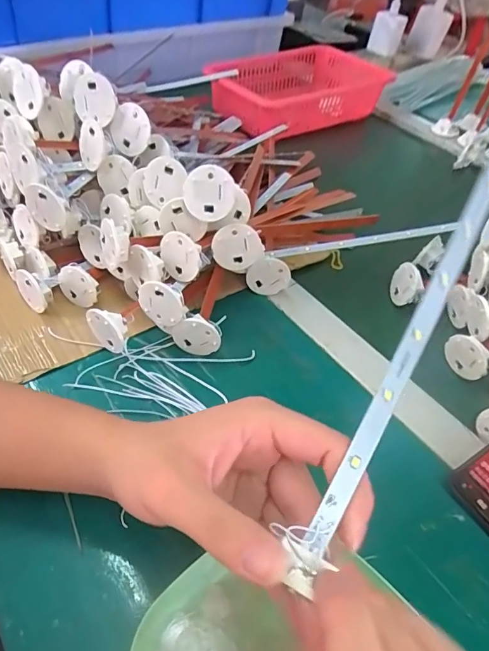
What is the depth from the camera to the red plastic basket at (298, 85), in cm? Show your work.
Edge pixels: (212, 106), (393, 74)
Actual span across the line of sight ~ 27.9 cm
Span in the image = sqrt((393 - 212)**2 + (106 - 74)**2) = 184 px
Focal length ~ 440 px
Distance from the camera = focal length * actual span / span in the image = 440 * 27.9 / 184 = 66.7 cm
